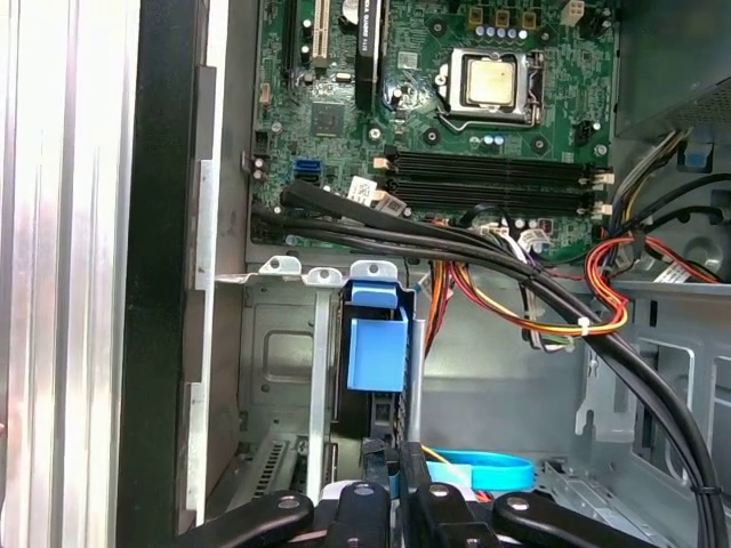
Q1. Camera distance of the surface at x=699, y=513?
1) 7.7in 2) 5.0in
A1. 1

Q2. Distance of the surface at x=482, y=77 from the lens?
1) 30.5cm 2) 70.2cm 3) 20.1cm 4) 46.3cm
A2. 1

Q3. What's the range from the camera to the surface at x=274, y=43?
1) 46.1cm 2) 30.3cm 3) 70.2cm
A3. 2

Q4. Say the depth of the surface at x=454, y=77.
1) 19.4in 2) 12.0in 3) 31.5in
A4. 2

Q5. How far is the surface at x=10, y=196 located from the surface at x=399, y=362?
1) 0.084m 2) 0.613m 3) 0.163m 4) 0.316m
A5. 4

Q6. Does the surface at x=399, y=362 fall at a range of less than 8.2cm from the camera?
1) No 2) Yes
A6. 1

